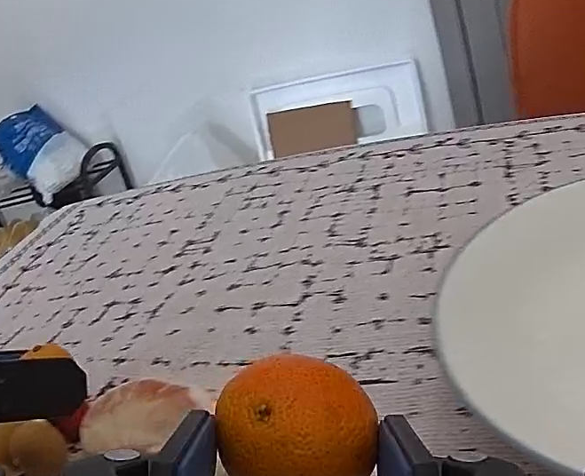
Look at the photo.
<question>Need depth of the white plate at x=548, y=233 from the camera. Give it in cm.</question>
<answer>28.4 cm</answer>
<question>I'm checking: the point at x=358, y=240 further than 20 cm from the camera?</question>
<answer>yes</answer>
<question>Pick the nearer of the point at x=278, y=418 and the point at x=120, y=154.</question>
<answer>the point at x=278, y=418</answer>
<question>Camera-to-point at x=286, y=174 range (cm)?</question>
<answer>53.3 cm</answer>
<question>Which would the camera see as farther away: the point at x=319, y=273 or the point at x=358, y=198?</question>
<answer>the point at x=358, y=198</answer>
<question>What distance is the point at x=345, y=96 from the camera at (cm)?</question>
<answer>174.6 cm</answer>
